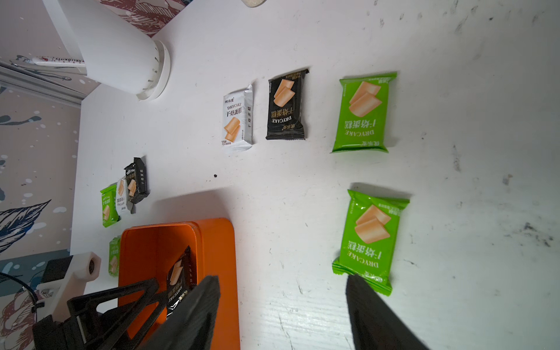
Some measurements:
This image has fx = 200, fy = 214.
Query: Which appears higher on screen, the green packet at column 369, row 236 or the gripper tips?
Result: The green packet at column 369, row 236
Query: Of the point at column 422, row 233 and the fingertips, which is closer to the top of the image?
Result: The point at column 422, row 233
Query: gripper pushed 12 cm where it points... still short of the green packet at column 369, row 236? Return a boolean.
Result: False
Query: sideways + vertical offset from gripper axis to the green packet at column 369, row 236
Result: Right: 8.0 cm, down: 4.0 cm
